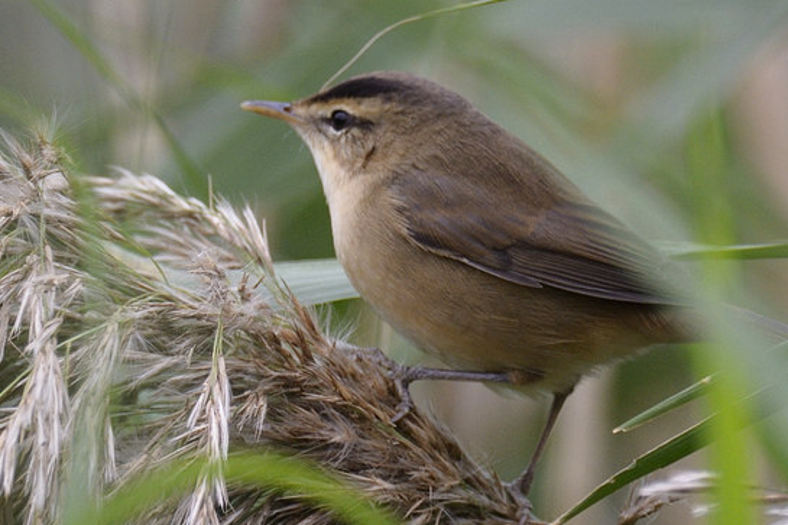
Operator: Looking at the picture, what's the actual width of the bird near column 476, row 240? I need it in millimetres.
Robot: Close to 49 mm.
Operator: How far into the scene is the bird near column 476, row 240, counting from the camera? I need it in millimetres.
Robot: The depth is 348 mm.
